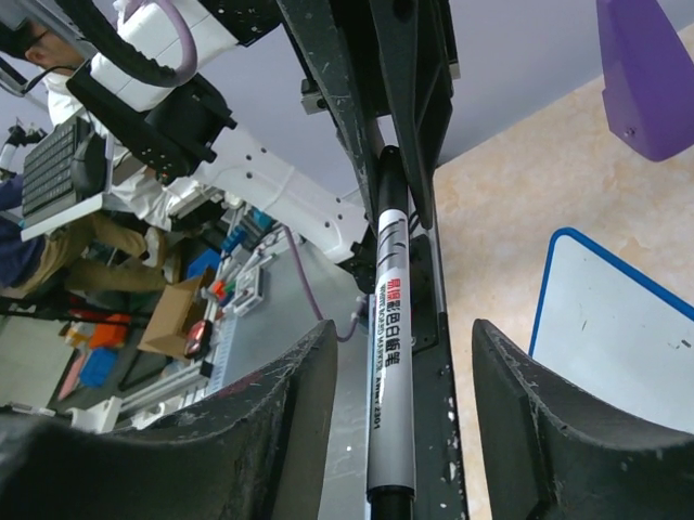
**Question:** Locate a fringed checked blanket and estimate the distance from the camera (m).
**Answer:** Not in view

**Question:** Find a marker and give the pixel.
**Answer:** (393,326)

